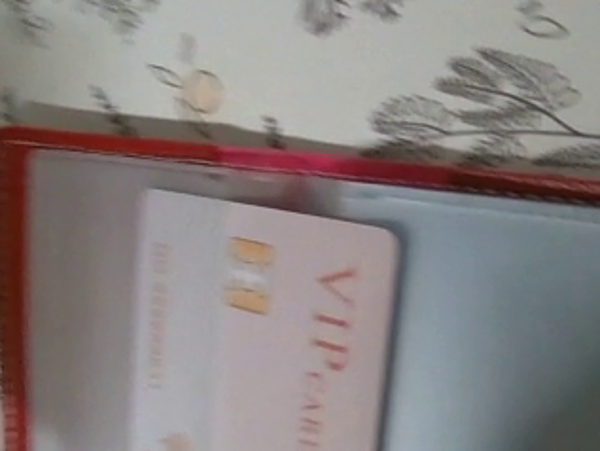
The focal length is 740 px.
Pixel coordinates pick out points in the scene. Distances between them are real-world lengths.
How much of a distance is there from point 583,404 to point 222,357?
64mm

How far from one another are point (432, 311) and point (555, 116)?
1.29 inches

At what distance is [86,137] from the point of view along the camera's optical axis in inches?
6.08

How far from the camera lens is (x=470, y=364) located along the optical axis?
0.105m

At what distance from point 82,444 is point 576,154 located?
117 millimetres

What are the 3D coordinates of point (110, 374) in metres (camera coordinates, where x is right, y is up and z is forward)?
(-0.038, -0.030, 0.152)

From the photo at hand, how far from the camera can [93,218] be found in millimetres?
153

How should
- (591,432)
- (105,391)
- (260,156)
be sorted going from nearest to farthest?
(591,432) → (260,156) → (105,391)

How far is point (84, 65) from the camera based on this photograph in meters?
0.155

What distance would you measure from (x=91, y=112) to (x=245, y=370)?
0.204ft

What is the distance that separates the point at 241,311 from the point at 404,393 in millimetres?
34

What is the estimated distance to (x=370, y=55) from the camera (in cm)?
11.7

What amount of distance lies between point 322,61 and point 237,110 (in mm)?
19

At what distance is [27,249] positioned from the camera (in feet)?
0.547

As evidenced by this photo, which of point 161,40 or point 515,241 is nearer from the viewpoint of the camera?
point 515,241

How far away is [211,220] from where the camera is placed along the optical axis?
0.439 feet

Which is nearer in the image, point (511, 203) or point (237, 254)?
point (511, 203)

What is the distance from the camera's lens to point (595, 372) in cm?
9.5

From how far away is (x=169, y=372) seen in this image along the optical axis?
141 millimetres

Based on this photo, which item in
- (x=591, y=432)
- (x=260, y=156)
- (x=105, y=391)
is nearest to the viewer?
(x=591, y=432)

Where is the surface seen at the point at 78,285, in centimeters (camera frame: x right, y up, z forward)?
(-4.6, -1.3, 15.7)

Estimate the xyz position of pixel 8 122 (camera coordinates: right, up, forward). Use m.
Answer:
(-0.063, 0.022, 0.170)
